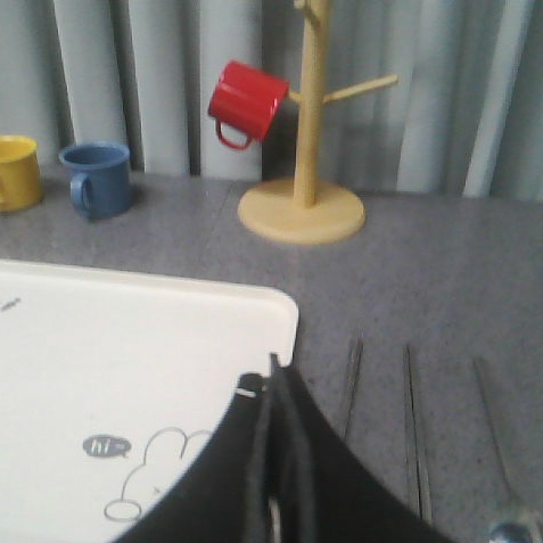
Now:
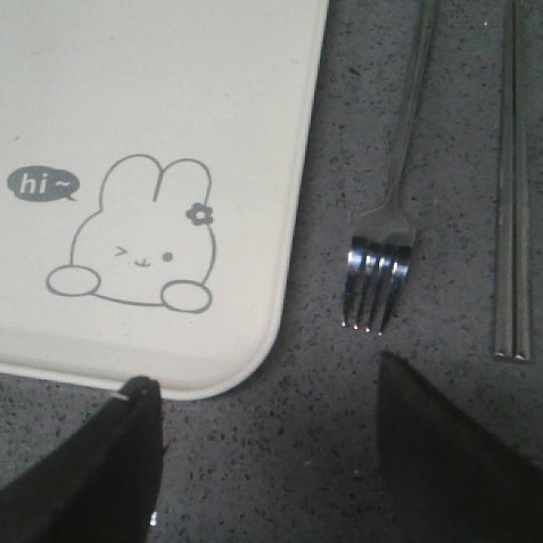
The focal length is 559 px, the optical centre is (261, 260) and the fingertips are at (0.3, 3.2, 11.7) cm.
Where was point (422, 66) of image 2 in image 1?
[354, 379]
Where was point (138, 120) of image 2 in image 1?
[173, 406]
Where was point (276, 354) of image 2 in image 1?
out of view
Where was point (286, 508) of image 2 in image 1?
out of view
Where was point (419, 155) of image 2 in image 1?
[355, 432]
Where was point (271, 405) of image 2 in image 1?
out of view
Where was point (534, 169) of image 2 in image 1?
[429, 443]
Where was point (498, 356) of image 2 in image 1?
out of view
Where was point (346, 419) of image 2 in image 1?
out of view
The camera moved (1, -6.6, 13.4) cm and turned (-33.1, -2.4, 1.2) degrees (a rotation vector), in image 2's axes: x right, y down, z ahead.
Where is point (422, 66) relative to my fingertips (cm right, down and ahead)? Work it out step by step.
In image 1: (354, 379)
Lens distortion: small
With the camera's turn undone = (354, 379) rotated by (33.1, 2.4, -1.2) degrees = (383, 42)
Disparity in x = 383 − 422 = -39 px
Pixels from centre = 383 − 261 = 122 px
Depth = (focal length × move right − pixels from centre × move ahead) ÷ disparity = (559 × 1 − 122 × 13.4) ÷ (-39) = (559 − 1634.8) ÷ (-39) = -1075.8 ÷ (-39) = 27.6 cm
Right of the camera = (x − centre x) × depth ÷ focal length = (422 − 261) × 27.6 ÷ 559 = 7.9 cm
Down from the camera = (y − centre y) × depth ÷ focal length = (66 − 260) × 27.6 ÷ 559 = -9.6 cm
Offset = (right, down, depth) − fingertips = (7.9, -9.6, 27.6) − (0.3, 3.2, 11.7) = (7.6, -12.8, 15.9) cm
Is that point where the fingertips would close? no
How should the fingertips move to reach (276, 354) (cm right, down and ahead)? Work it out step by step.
In image 1: out of view, so can't triangulate
Depth by eye ≈ 21.5 cm
Right of the camera = (x − centre x) × depth ÷ focal length = (276 − 261) × 21.5 ÷ 559 = 0.6 cm
Down from the camera = (y − centre y) × depth ÷ focal length = (354 − 260) × 21.5 ÷ 559 = 3.6 cm
Offset = (right, down, depth) − fingertips = (0.6, 3.6, 21.5) − (0.3, 3.2, 11.7) = (0.3, 0.4, 9.8) cm
Is that point where the fingertips would close? no
